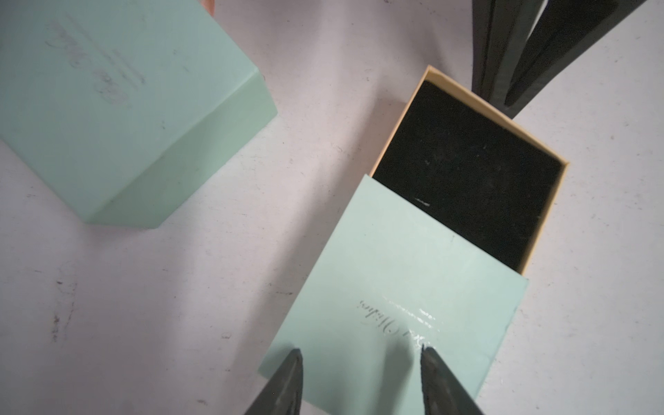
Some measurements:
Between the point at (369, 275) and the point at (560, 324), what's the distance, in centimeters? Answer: 13.9 centimeters.
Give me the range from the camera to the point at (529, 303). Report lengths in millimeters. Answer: 144 millimeters.
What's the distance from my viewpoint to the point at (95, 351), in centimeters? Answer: 11.6 centimeters.
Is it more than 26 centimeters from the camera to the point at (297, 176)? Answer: No.
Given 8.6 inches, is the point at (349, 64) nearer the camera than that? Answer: Yes.
